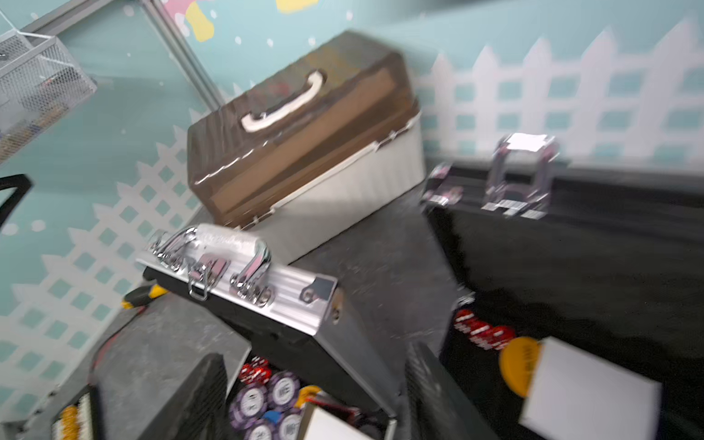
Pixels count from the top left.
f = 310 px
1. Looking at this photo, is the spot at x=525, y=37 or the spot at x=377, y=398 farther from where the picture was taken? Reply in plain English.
My answer is the spot at x=525, y=37.
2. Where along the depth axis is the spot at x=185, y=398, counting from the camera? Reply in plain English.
Close to 2.9 inches.
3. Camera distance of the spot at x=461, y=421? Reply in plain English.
Estimated at 3.0 inches.
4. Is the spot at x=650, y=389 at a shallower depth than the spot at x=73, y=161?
Yes
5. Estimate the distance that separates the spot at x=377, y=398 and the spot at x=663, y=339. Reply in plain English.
I'd say 8.9 inches.
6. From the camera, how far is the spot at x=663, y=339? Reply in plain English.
Roughly 11.0 inches from the viewpoint.
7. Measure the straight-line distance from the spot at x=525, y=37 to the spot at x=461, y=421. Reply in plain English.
It comes to 18.8 inches.
